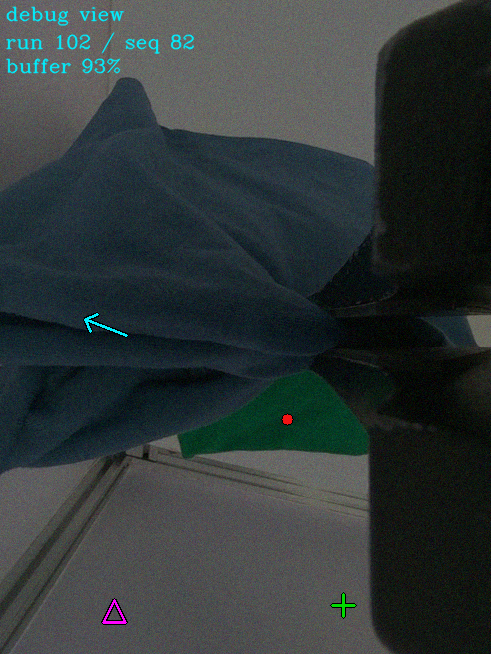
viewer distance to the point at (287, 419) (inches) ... 16.1
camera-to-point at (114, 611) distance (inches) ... 14.3
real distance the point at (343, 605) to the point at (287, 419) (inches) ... 8.0
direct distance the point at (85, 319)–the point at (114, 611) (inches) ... 15.1
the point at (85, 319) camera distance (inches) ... 3.9
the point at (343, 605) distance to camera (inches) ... 15.9
